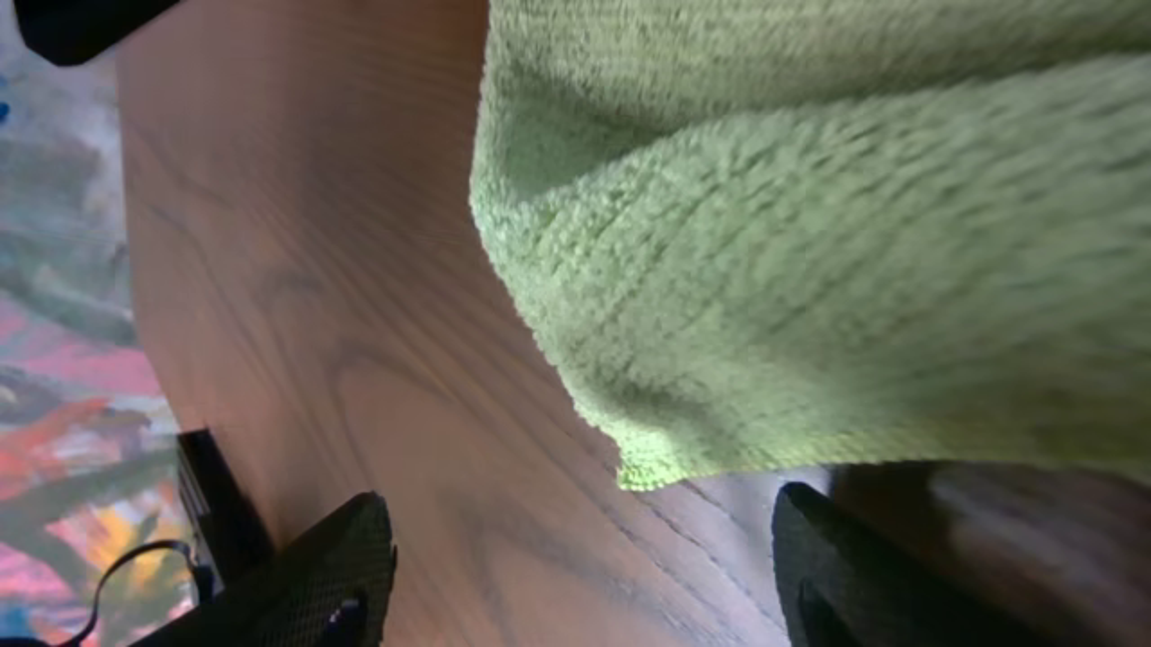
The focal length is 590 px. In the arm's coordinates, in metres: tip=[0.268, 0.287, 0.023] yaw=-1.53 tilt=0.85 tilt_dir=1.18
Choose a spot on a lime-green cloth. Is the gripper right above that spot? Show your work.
Lime-green cloth: at (820, 277)
Where the gripper would land: (682, 483)
Error right in the picture ~ 0.038 m
Error up in the picture ~ 0.043 m
Picture right, in the arm's axes = (cos(yaw), sin(yaw)) = (cos(-1.53), sin(-1.53)) = (0.041, -0.999)
Picture up, in the arm's axes = (-sin(yaw), cos(yaw)) = (0.999, 0.041)
Move = error right * picture right + error up * picture up = 0.038 * (0.041, -0.999) + 0.043 * (0.999, 0.041) = (0.045, -0.036) m
New position = tip + move = (0.268, 0.287) + (0.045, -0.036) = (0.313, 0.251) m
Length of the move = sqrt(0.045**2 + (-0.036)**2) = 0.058 m
Lined up (within 0.02 m)? 0.058 >= 0.02, so no
